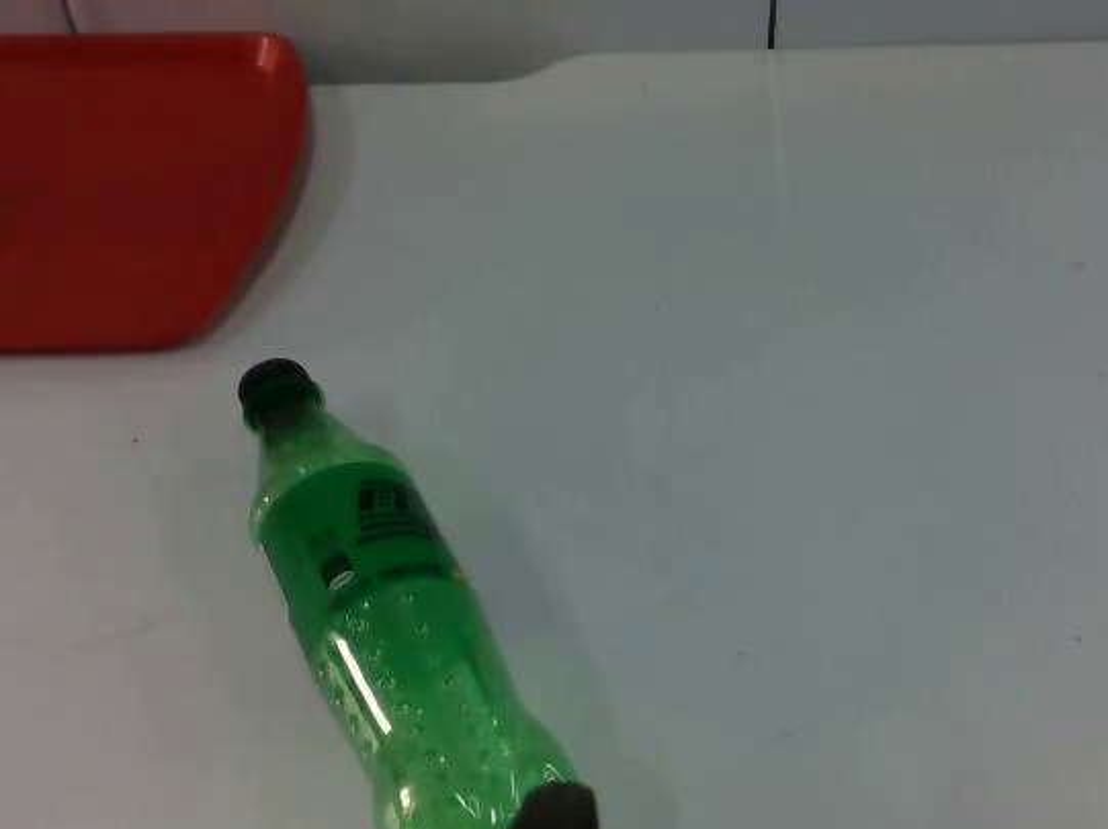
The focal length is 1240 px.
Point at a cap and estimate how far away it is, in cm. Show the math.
Pixel: (275, 383)
Edge pixels: (241, 402), (308, 374)
Apparent size = √((308 − 241)² + (402 − 374)²) = 73 px
Actual size ≈ 2.8 cm
Depth = focal length × actual size / apparent size = 1240 × 2.8 / 73 = 47.6 cm
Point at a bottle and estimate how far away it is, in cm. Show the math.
Pixel: (406, 666)
Edge pixels: (310, 661), (462, 577)
Apparent size = √((462 − 310)² + (661 − 577)²) = 174 px
Actual size ≈ 5.6 cm
Depth = focal length × actual size / apparent size = 1240 × 5.6 / 174 = 39.9 cm
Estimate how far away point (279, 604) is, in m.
0.48
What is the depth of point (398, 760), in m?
0.38
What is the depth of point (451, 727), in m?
0.38
